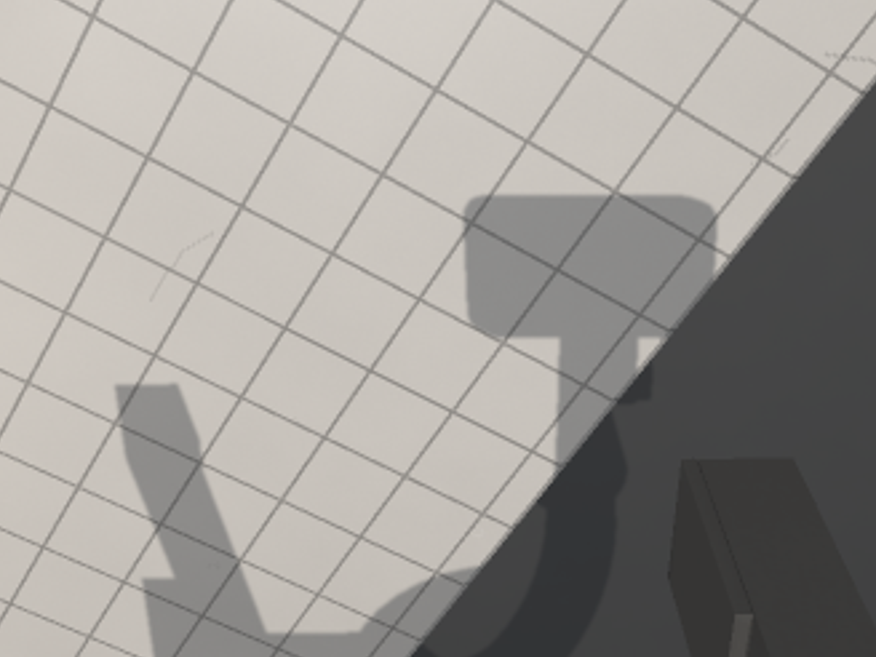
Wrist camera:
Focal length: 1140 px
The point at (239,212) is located 0.09 m from the end effector's fingertips.
